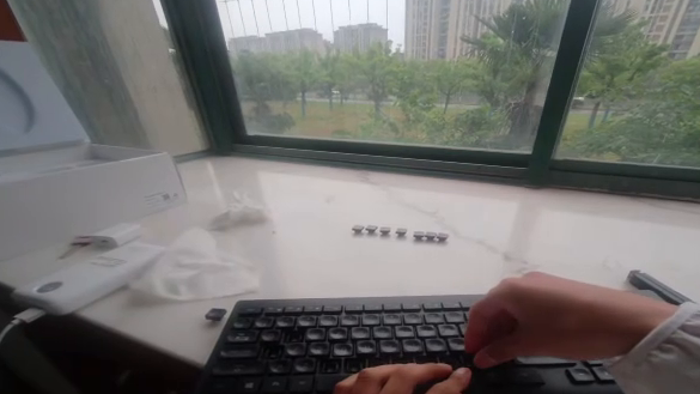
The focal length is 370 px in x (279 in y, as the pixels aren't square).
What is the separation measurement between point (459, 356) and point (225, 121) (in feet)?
3.740

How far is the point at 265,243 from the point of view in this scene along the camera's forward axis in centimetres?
56.0

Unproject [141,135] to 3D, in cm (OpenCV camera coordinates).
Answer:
(-103.0, -38.5, 207.8)

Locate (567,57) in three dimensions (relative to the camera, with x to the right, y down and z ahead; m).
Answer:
(0.377, -0.312, 0.670)

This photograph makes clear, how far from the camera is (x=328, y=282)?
42.2 cm

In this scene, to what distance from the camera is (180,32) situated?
43.54 inches

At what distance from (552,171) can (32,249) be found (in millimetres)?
945

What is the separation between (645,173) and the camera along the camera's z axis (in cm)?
72.6

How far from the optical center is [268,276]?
0.450 meters

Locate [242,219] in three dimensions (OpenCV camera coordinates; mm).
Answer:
(-178, 54, 645)

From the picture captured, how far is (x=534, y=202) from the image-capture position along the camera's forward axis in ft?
2.277

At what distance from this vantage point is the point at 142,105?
1996 millimetres

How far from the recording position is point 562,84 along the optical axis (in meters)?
0.692

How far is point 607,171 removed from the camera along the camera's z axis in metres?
0.747
